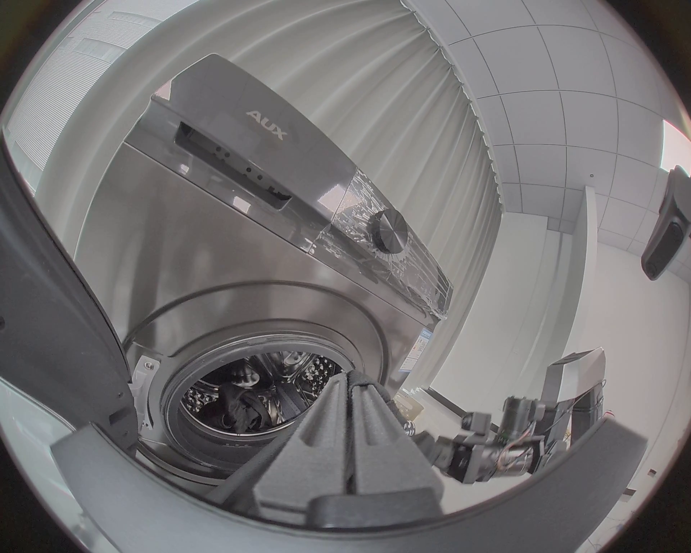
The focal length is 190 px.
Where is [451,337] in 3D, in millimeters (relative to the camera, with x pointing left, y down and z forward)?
(-1302, 753, 2044)

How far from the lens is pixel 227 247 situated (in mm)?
151

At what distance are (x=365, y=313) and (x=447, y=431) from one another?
1924 millimetres

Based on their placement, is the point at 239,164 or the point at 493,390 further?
the point at 493,390

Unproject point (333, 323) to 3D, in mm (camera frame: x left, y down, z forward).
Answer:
(17, 66, 252)

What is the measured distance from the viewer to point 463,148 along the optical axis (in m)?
1.220

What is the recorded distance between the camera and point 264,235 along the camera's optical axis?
6.51 inches

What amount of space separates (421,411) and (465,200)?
1.645m

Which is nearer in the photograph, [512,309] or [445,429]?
[445,429]

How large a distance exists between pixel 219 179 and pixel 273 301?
0.434 ft

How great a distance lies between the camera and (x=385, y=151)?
0.841 m

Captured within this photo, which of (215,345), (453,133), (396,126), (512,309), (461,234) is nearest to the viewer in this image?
(215,345)

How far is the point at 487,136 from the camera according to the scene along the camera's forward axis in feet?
4.516

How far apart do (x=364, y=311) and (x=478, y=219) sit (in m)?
2.045

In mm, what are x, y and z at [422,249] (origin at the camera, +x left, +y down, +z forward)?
(-135, -46, 310)

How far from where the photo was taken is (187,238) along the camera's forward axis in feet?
0.425

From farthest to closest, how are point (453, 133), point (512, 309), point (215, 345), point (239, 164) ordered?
point (512, 309), point (453, 133), point (215, 345), point (239, 164)

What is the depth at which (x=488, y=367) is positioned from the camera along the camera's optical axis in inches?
69.60

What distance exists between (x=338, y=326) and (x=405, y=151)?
106.9 centimetres

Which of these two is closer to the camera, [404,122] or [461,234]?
[404,122]

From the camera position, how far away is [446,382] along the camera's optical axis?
2011 mm

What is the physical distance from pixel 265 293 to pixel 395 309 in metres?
0.206

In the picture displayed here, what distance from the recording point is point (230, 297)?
167mm
